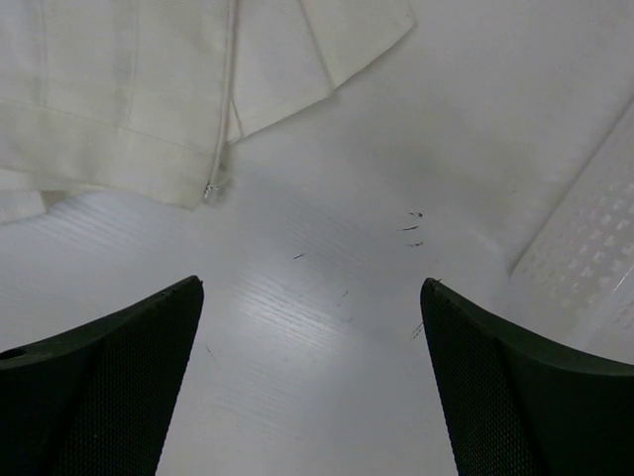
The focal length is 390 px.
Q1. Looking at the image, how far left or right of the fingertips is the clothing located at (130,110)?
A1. left: 103 mm

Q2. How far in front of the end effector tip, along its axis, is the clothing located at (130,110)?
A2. approx. 108 mm

